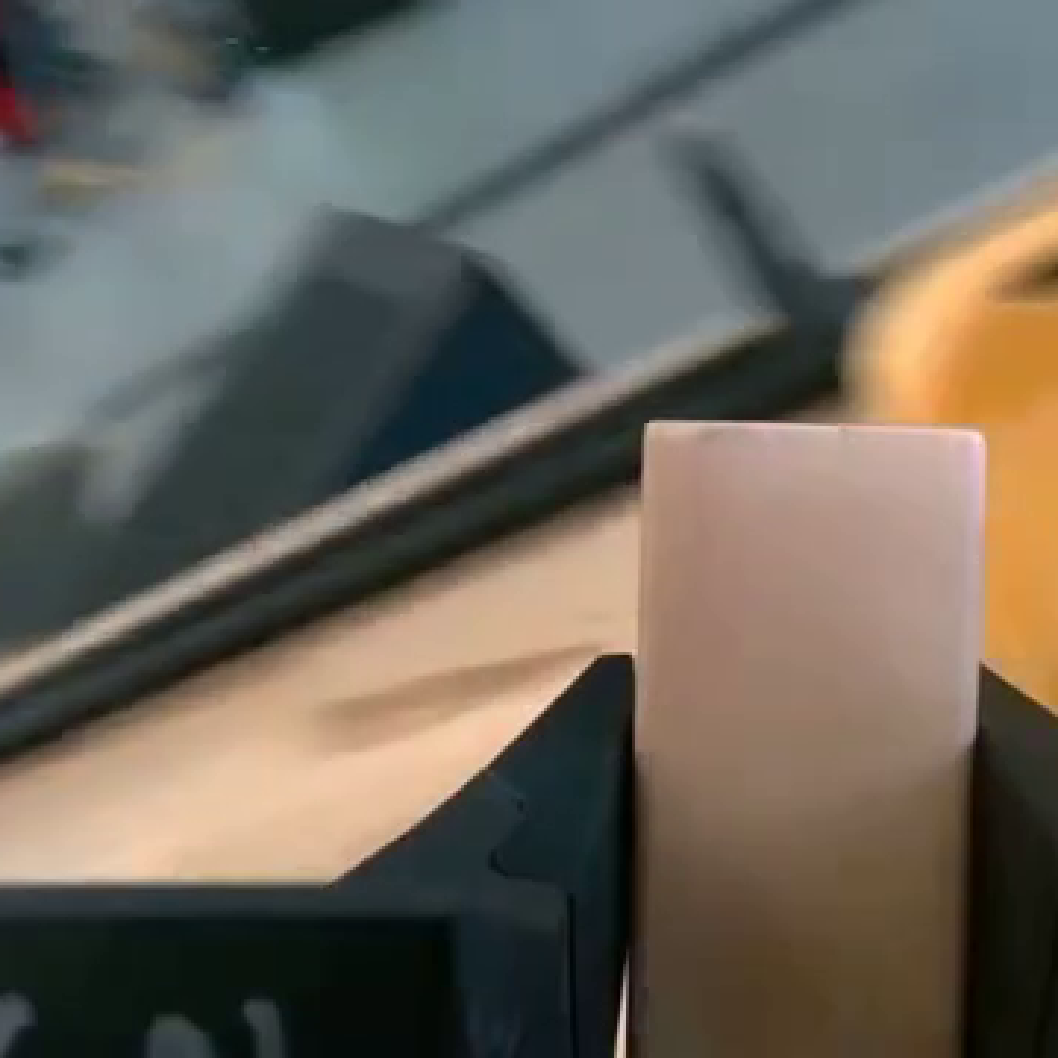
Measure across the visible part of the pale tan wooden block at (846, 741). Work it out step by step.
Actual size ~ 2.9 cm
Endpoints: (634, 738), (969, 744)
Size in pixels = sqrt((969 - 634)**2 + (744 - 738)**2) = 335 px
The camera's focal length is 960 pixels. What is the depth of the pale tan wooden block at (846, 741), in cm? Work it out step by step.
Distance = focal length * actual size / size in pixels = 960 * 2.9 / 335 = 8.3 cm
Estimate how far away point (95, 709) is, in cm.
34.8
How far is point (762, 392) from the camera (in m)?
0.267
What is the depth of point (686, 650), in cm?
8.3
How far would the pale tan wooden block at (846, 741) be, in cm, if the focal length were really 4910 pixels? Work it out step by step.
Distance = focal length * actual size / size in pixels = 4910 * 2.9 / 335 = 42.5 cm
